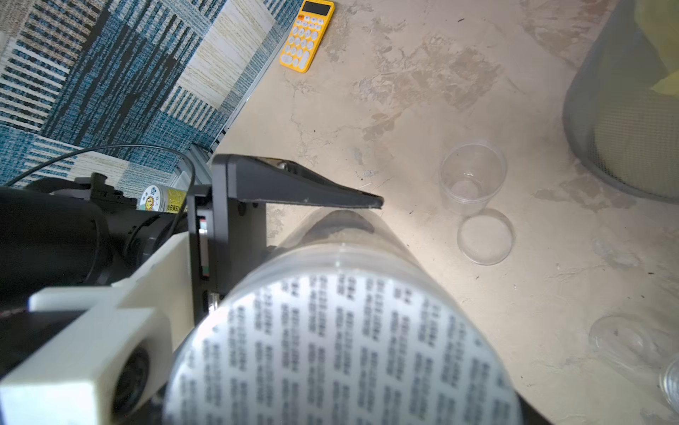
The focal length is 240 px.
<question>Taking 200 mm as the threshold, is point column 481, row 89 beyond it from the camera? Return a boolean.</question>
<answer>True</answer>
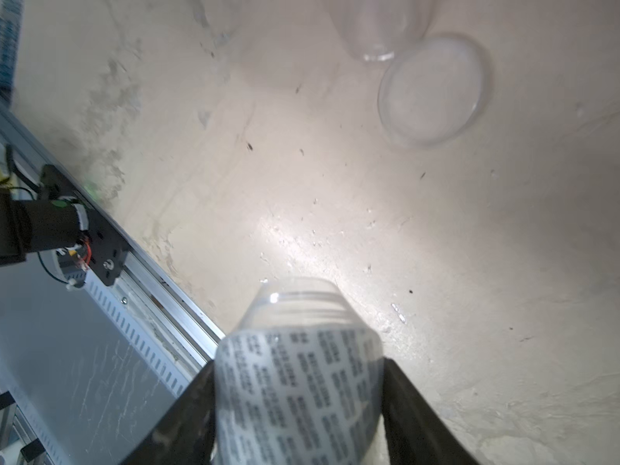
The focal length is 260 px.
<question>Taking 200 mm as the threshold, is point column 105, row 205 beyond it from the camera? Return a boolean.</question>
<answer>True</answer>
